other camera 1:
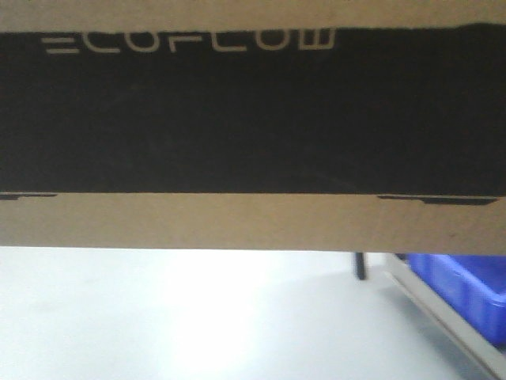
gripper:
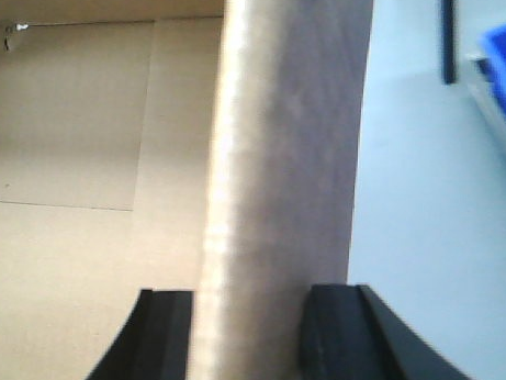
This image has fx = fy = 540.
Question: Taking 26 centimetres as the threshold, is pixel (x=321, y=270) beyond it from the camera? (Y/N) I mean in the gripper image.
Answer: N

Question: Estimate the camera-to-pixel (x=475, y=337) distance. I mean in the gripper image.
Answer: 102.2 centimetres

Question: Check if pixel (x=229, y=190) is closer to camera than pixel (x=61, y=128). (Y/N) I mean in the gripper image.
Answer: Y

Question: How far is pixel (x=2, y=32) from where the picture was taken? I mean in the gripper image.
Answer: 40.0 centimetres

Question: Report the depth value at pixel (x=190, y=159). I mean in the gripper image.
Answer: 34.1 centimetres

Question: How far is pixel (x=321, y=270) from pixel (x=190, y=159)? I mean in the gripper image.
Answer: 22.0 centimetres

